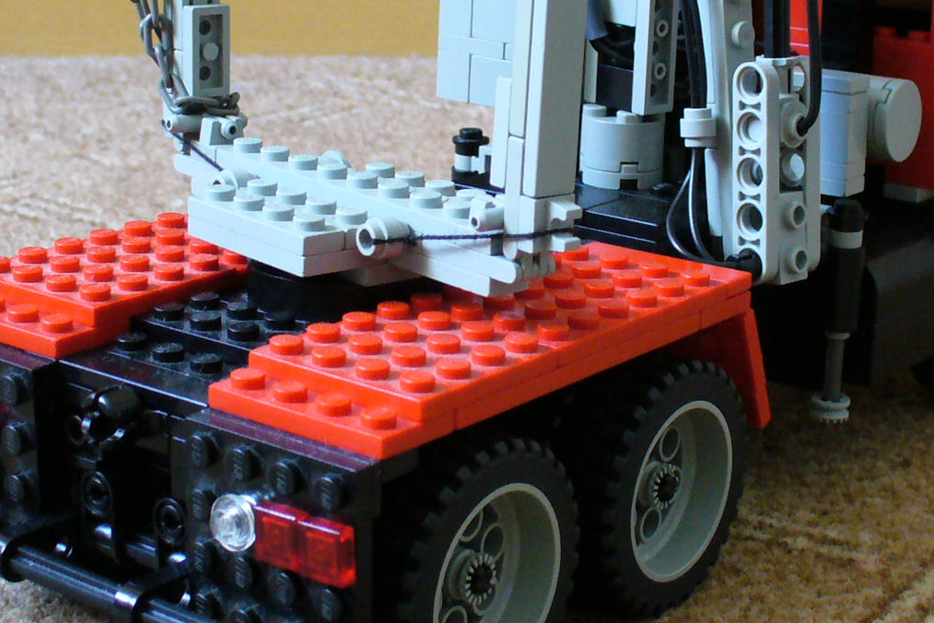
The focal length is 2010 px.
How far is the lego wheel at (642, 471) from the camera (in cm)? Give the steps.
Opposite edges: (651, 355), (651, 617)
Physical span ≈ 4.4 cm
Apparent span = 617 − 355 = 262 px
Depth = focal length × physical span ÷ apparent span = 2010 × 4.4 ÷ 262 = 33.8 cm
